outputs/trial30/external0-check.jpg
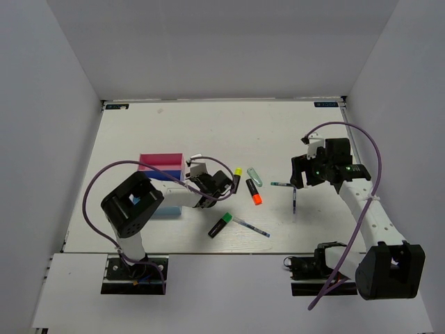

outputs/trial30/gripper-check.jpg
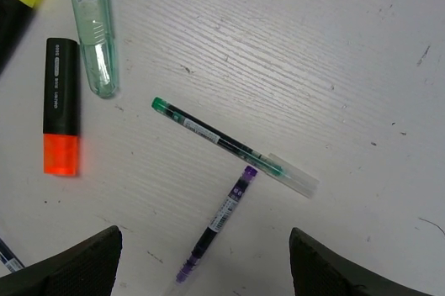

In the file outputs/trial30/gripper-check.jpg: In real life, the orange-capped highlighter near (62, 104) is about 4.2 in long.
